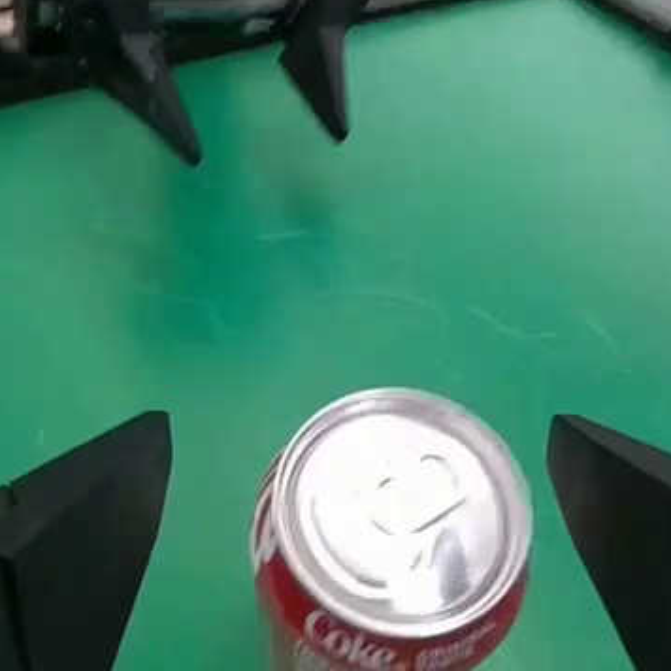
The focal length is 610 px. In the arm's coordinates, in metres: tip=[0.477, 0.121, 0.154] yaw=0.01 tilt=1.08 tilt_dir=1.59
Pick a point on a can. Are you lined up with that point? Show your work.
Can: pixel (389, 528)
Going straight down, the gripper lands at: (346, 657)
Error right in the image ≈ 0.004 m
Error up in the image ≈ -0.009 m (as if seen from straight overhead; perspective puts the point's pixel above the landing spot)
Image right, in the arm's axes = (cos(yaw), sin(yaw)) = (cos(0.01), sin(0.01)) = (1.000, 0.010)
Image up, in the arm's axes = (-sin(yaw), cos(yaw)) = (-0.010, 1.000)
Move = error right · image right + error up · image up = 0.004 · (1.000, 0.010) + (-0.009) · (-0.010, 1.000) = (0.004, -0.009) m
Target = tip + move = (0.477, 0.121) + (0.004, -0.009) = (0.481, 0.112) m
Distance to move = √(0.004² + (-0.009)²) = 0.010 m
Lined up (within 0.02 m)? 0.010 < 0.02, so yes
